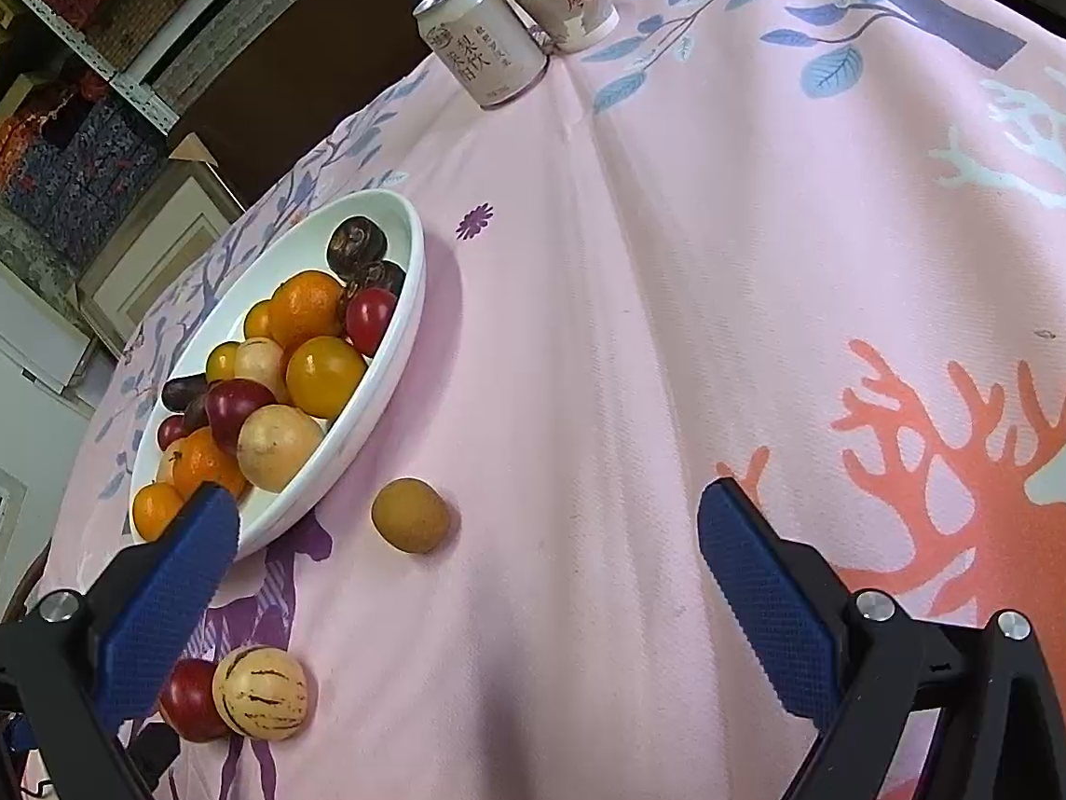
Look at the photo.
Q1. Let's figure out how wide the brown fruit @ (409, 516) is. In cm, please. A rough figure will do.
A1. Probably around 3 cm.

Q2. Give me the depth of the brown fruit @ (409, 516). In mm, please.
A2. Somewhere near 189 mm.

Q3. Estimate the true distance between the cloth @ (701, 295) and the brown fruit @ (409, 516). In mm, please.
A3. Approximately 123 mm.

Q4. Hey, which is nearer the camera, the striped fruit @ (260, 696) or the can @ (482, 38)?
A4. The striped fruit.

